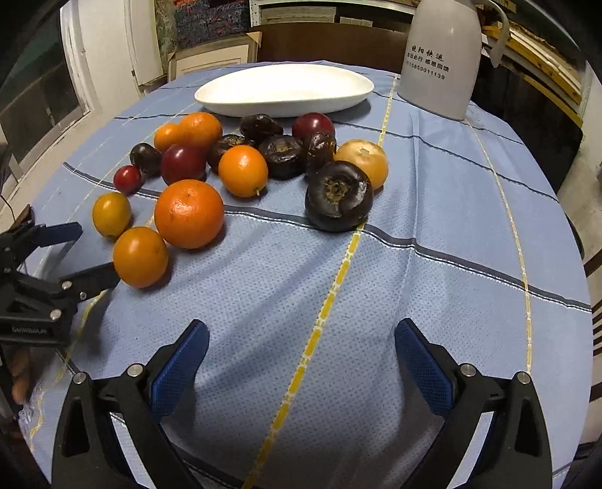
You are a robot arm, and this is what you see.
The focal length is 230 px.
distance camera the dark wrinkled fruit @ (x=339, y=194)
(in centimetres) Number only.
13.7

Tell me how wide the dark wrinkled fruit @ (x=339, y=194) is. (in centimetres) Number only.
4.1

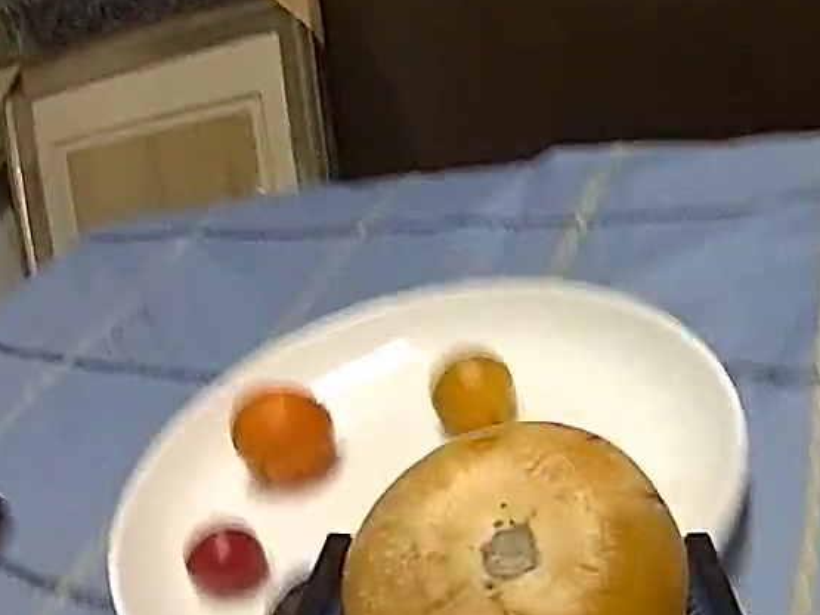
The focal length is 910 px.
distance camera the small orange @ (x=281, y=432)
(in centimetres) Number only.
37.6

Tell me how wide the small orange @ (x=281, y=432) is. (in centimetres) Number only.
4.6

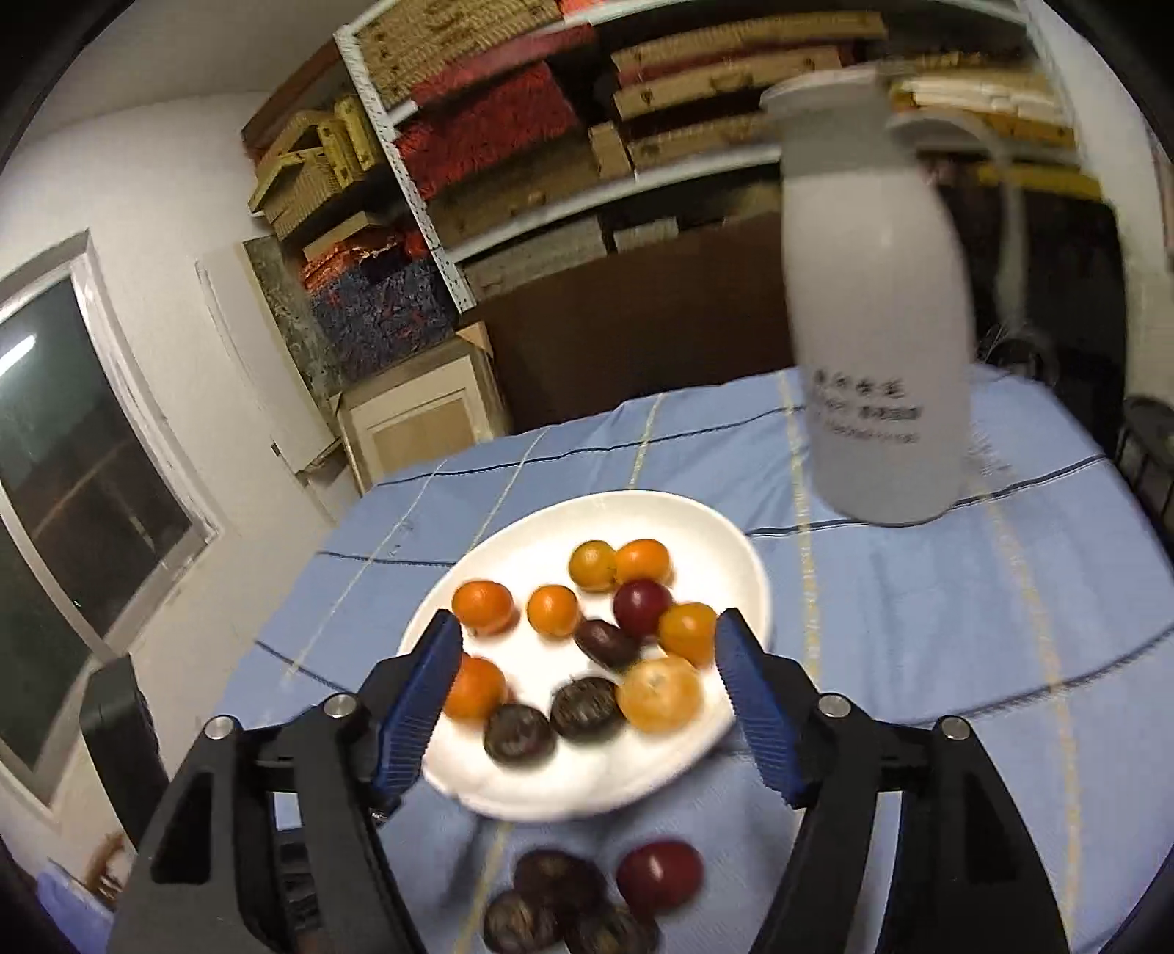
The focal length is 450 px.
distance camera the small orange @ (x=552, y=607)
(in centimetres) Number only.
28.9

